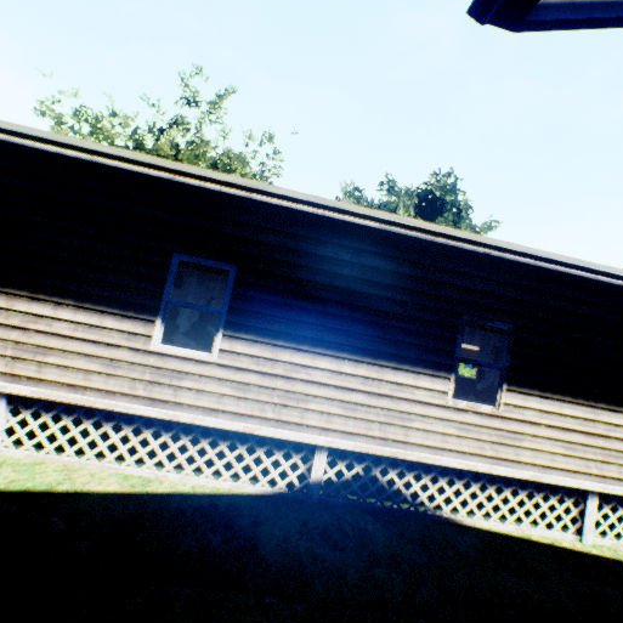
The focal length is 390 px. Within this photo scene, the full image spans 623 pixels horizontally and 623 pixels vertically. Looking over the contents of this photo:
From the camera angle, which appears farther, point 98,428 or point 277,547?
point 98,428

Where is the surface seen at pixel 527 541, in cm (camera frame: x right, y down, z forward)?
(365, 386, 652)

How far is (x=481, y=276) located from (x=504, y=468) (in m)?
3.37

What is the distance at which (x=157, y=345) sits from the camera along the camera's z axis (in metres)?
6.38

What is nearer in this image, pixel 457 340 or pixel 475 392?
pixel 457 340

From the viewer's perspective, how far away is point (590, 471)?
22.6ft

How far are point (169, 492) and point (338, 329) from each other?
3538 millimetres

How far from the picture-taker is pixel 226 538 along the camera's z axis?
4934 millimetres

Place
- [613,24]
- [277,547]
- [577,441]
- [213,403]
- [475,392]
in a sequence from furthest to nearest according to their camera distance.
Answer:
[475,392], [577,441], [213,403], [277,547], [613,24]

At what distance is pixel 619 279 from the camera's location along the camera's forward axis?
5694mm

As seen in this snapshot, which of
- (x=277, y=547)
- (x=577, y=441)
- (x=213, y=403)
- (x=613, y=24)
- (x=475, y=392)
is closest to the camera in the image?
(x=613, y=24)

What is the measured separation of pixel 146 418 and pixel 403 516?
178 inches

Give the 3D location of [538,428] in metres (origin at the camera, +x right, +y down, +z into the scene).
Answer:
(4.07, 2.07, 6.83)

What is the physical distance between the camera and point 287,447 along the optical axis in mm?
6548

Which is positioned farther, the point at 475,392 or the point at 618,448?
the point at 475,392

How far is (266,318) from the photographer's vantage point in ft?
21.3

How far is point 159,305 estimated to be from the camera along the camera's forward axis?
6.36 m

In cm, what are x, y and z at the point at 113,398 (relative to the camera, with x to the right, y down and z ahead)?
(-308, 135, 627)

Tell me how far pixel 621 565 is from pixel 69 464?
895 cm

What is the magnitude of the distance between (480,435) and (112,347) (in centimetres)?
630

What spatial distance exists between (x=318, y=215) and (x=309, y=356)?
238cm

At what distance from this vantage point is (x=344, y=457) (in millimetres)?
6639

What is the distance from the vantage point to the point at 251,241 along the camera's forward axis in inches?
256
